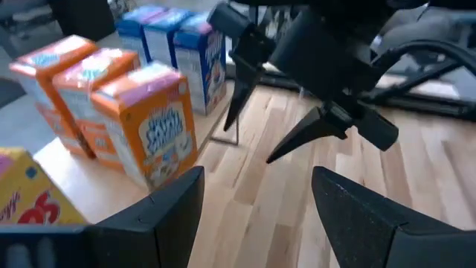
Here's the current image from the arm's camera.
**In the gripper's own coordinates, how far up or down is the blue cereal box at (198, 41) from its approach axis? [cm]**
6.4 cm up.

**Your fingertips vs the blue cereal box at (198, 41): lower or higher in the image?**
Lower.

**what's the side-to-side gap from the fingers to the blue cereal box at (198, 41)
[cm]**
6.0 cm to the left.

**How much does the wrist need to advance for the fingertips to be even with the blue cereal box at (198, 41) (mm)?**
214 mm.

